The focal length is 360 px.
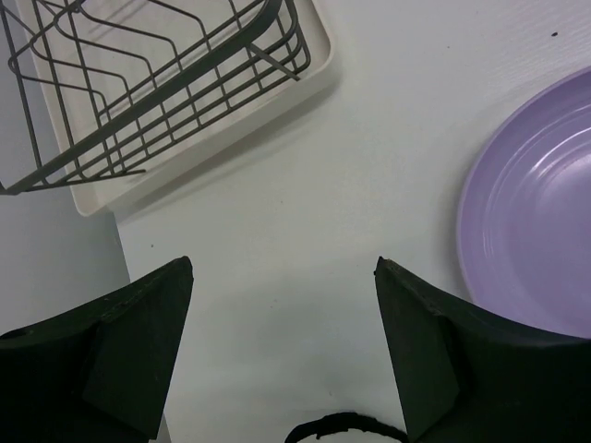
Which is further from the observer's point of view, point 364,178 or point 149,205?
point 149,205

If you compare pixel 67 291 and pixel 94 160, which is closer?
pixel 94 160

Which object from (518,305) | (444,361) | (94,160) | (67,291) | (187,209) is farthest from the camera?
(67,291)

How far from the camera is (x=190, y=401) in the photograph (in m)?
0.363

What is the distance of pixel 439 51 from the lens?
9.89 inches

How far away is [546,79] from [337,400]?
0.905 feet

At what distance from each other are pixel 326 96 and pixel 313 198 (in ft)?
0.270

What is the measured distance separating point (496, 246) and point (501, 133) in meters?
0.076

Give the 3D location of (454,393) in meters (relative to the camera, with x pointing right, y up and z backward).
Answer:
(0.033, -0.036, -0.076)

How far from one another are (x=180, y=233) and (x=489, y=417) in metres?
0.330

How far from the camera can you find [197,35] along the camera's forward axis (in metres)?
0.328

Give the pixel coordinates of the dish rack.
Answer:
(157, 84)

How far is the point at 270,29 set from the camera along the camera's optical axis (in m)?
0.296

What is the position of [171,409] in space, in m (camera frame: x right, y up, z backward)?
(-0.134, -0.196, -0.375)

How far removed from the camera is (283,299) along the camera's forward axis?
31.2 cm

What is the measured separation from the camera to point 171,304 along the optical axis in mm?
126

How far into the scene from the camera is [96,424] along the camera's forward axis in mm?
80

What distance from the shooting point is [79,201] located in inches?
13.70
